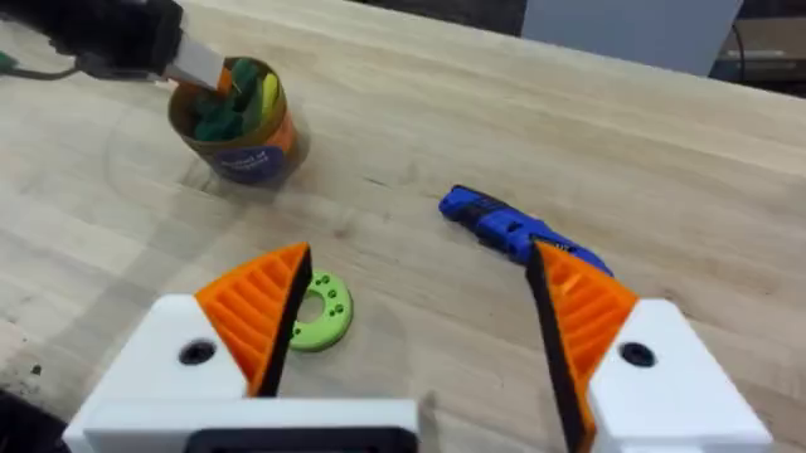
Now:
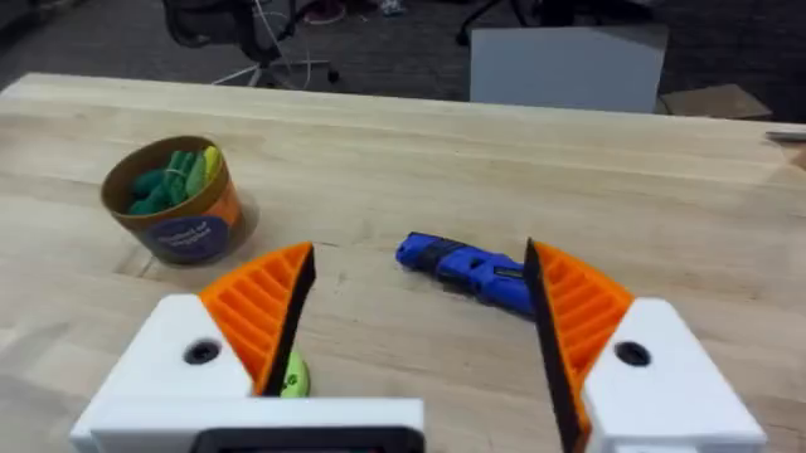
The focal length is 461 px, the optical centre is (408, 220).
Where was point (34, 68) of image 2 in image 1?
out of view
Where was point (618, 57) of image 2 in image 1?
out of view
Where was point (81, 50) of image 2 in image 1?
out of view
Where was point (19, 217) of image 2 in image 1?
out of view
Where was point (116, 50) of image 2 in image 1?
out of view
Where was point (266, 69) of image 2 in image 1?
out of view
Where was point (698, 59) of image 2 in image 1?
out of view
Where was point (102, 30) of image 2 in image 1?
out of view
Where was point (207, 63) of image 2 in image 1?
out of view
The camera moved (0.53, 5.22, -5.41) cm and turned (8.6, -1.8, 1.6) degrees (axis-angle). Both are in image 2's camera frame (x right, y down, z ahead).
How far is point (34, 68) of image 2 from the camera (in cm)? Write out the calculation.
Match in image 1: out of view, so can't triangulate
Estimated depth ≈ 278.0 cm
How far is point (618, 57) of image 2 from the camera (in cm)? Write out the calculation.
Match in image 1: out of view, so can't triangulate
Estimated depth ≈ 153.4 cm
